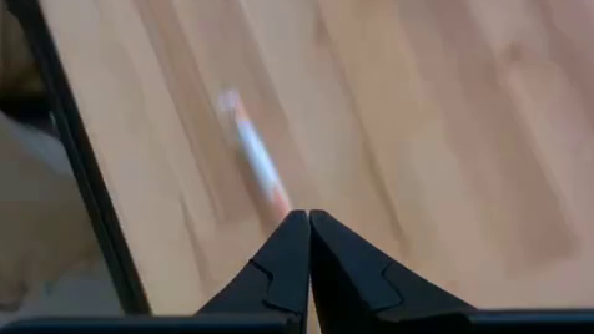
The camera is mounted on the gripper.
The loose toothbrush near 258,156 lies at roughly 29.1 centimetres from the camera.
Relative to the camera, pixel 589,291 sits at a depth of 27.0 centimetres.
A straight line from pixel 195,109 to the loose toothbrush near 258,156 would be 5.9 centimetres long.
